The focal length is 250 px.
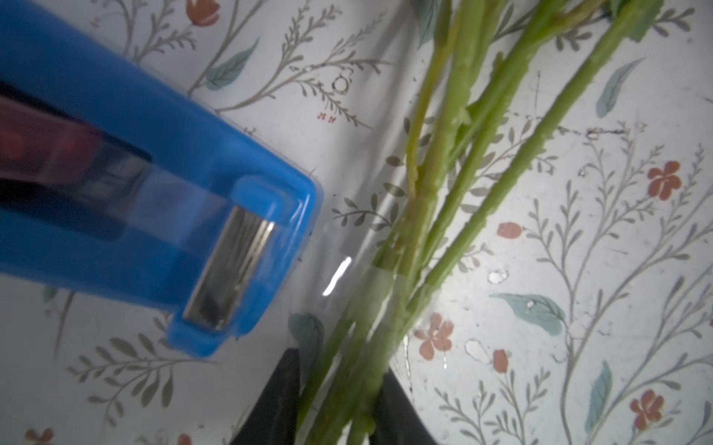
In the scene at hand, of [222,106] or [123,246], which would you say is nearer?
[123,246]

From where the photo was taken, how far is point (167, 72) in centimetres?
8.7

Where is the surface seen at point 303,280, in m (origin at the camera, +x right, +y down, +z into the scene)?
(-0.014, 0.021, 0.094)

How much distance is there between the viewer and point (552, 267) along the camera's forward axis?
0.321 feet

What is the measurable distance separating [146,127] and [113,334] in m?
0.077

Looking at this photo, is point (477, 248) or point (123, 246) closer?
point (123, 246)

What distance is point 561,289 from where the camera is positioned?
0.324ft

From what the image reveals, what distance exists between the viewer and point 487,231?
0.314ft

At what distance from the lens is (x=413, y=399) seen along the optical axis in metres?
0.100

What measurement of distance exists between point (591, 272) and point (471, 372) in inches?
2.37

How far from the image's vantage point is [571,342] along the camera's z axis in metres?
0.101

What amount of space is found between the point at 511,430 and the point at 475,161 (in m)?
0.104

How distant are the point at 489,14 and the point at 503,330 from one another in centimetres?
11.1

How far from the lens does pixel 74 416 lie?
95 millimetres

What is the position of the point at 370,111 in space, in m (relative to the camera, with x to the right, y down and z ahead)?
(0.011, -0.037, 0.090)

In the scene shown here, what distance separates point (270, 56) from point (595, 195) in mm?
132

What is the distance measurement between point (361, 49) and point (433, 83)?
2.8 centimetres

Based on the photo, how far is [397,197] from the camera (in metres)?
0.093

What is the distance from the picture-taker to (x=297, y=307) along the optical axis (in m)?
0.095

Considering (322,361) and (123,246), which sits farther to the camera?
(322,361)

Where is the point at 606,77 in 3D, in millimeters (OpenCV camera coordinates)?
(100, -50, 93)
